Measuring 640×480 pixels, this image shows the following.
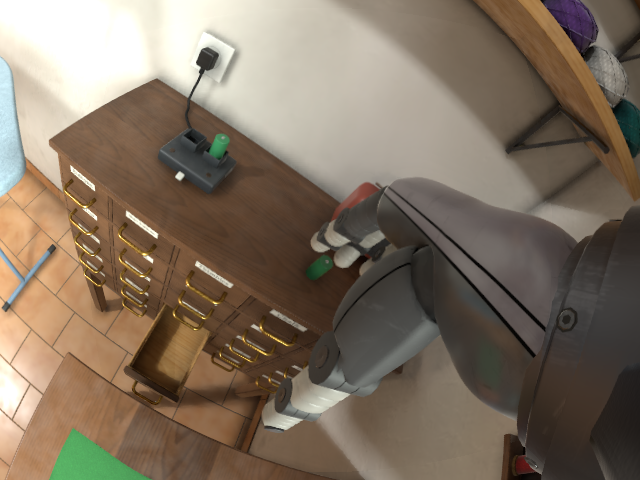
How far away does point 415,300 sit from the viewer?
72mm

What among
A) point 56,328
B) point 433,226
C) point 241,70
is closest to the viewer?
point 433,226

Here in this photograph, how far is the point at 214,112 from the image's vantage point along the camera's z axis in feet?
1.92

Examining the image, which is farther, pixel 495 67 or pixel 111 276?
pixel 111 276

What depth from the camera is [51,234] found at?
0.95 metres

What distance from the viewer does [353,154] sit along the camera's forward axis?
1.892ft

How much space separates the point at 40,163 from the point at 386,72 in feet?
4.94

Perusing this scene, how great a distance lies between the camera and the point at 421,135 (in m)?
0.51

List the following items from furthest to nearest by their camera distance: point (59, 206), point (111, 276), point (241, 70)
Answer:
1. point (59, 206)
2. point (111, 276)
3. point (241, 70)

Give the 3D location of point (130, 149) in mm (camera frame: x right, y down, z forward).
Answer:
(-327, -156, 422)

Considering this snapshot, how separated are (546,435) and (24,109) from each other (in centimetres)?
155.7

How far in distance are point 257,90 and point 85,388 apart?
1.984 feet

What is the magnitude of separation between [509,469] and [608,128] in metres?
0.44

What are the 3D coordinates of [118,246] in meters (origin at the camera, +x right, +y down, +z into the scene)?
(-0.407, 0.013, 0.502)

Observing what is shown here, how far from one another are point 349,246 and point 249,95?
1.569 feet

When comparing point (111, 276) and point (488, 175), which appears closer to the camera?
point (488, 175)

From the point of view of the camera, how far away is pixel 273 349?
572 millimetres

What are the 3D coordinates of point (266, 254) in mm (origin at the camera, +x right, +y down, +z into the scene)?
(-88, 24, 480)

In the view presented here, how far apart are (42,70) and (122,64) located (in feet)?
1.56

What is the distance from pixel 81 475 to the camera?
221 mm

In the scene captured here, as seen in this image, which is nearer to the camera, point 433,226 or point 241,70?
point 433,226

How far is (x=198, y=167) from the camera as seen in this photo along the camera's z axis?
458mm

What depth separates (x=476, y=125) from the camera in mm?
460
